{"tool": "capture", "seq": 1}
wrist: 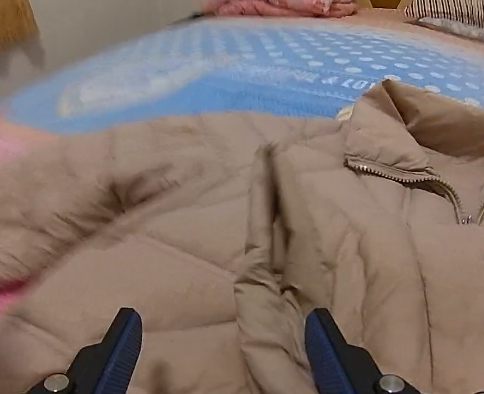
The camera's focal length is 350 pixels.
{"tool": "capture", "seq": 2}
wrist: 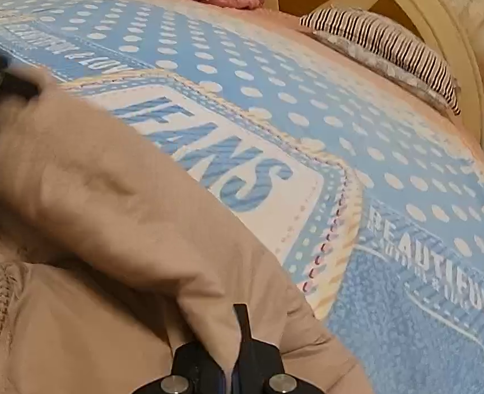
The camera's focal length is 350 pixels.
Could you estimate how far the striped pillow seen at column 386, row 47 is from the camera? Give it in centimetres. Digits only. 103.4
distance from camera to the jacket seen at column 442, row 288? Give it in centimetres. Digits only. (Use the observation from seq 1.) 18.3
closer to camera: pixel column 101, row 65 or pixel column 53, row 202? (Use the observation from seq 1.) pixel column 53, row 202
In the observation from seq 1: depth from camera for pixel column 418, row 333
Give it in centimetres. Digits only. 15.9
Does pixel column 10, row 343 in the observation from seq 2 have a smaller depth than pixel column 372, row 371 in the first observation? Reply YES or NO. NO
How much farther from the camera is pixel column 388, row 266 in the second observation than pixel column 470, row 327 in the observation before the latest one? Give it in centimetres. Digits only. 10.8
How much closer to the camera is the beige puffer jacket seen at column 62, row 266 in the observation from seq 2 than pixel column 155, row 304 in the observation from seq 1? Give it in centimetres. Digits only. 2.9
